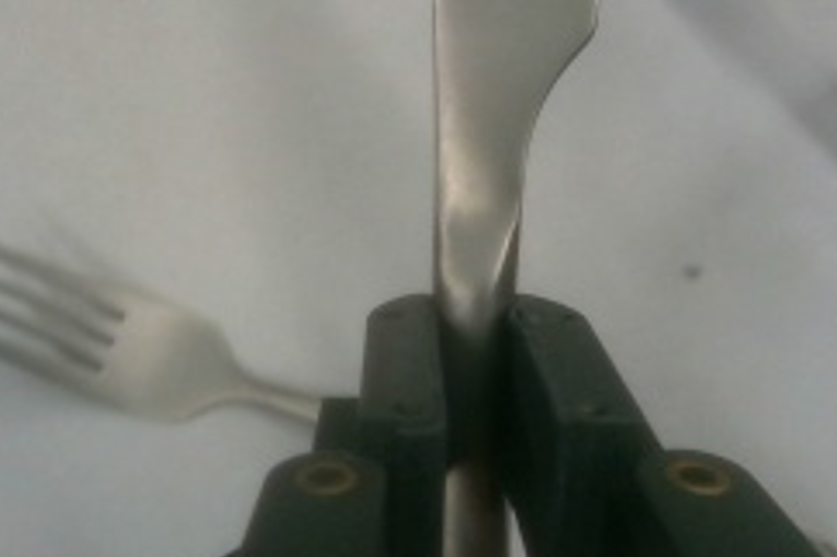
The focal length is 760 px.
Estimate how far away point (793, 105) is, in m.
0.181
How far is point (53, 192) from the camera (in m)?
0.171
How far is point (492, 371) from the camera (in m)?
0.087
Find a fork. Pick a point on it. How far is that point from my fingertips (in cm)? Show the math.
Where the fingertips would meet: pixel (463, 349), depth ≈ 11.2 cm
Fork: pixel (95, 333), depth ≈ 15.9 cm
Ahead = object depth - fingertip depth = 15.9 - 11.2 = 4.7 cm
Right of the fingertips ≈ -7.4 cm
Down from the fingertips ≈ 0.0 cm
Total distance = √(ahead² + right² + down²) = √(4.7² + (-7.4)² + 0.0²) = 8.8 cm
